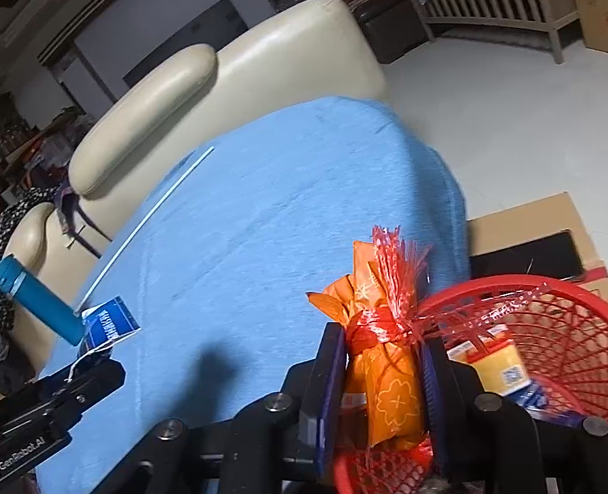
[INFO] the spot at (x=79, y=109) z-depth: 3.8 m.
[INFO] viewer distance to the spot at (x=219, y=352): 0.3 m.
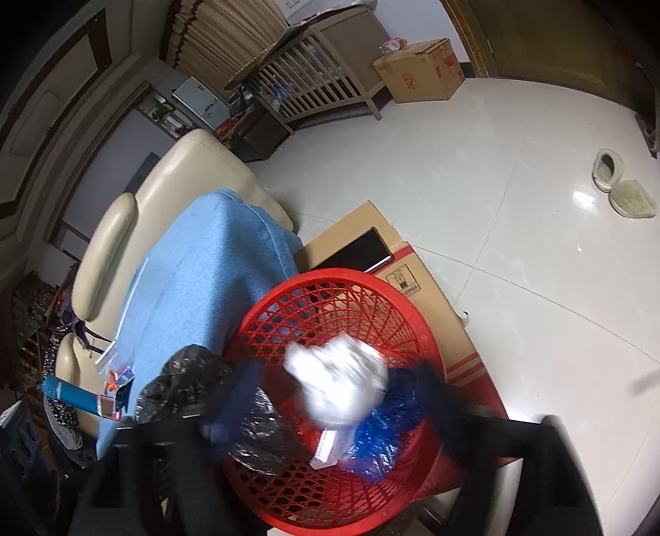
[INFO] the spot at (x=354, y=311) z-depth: 0.3 m.
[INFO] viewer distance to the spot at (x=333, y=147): 1.6 m.
